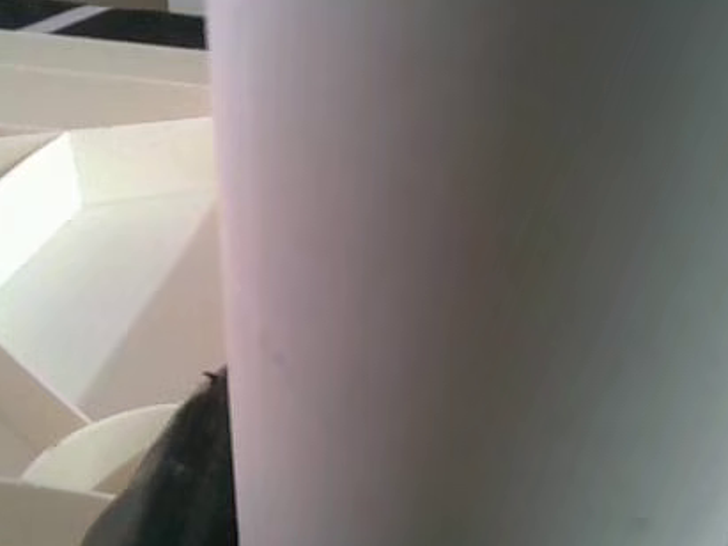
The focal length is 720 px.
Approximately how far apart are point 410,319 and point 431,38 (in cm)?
1.9

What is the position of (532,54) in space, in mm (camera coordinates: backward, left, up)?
(-43, -10, 13)

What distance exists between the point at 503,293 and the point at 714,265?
0.014 meters

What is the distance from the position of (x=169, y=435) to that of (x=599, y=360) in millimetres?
42

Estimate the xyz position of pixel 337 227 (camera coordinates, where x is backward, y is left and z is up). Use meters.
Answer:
(-0.051, 0.002, 0.003)

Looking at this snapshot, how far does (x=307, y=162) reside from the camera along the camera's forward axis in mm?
50

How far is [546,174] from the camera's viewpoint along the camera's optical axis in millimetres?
45

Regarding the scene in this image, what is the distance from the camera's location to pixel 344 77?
4.7 centimetres

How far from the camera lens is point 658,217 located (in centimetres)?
4.7

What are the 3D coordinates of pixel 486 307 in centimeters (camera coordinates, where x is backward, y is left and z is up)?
(-4.9, -0.8, -0.2)

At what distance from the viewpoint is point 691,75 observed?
0.142ft

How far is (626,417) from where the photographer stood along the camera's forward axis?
52mm

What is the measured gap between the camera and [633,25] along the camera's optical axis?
42 mm

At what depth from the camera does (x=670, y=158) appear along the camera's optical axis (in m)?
0.045

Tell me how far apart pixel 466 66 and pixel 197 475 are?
0.042 metres

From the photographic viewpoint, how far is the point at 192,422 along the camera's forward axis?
7.0 centimetres
